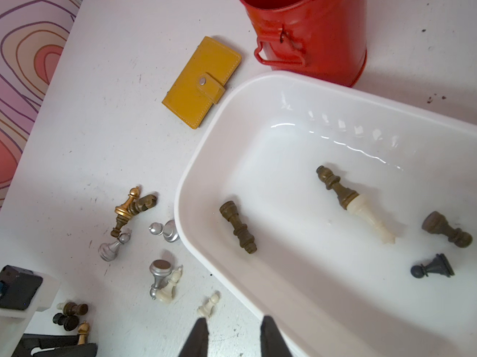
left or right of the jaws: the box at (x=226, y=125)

Compared with the jaws, the box at (x=226, y=125) is off to the left.

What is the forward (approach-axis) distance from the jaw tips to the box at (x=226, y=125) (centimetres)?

In the pointing direction, the distance still to close between the jaws and the box at (x=226, y=125) is 18.5 centimetres.

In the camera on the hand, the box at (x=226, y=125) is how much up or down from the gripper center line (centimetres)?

The vertical component of the box at (x=226, y=125)'s offset from the gripper axis, in the wrist image, is 3.3 centimetres up.

